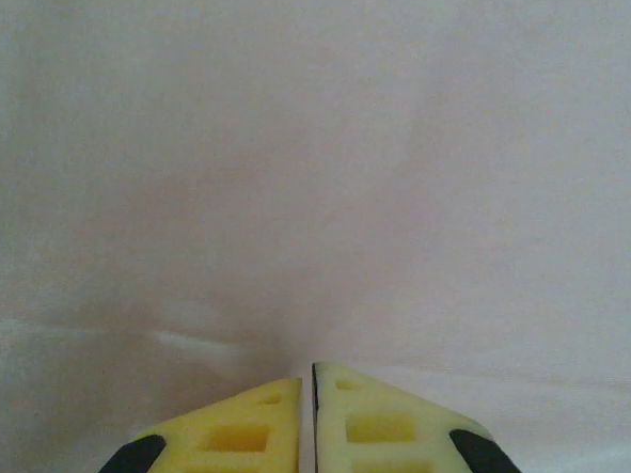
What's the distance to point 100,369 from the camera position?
8.9cm.
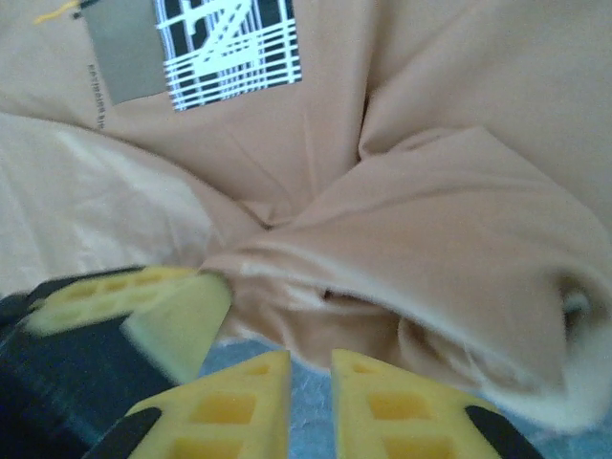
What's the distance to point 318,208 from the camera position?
13.6cm.
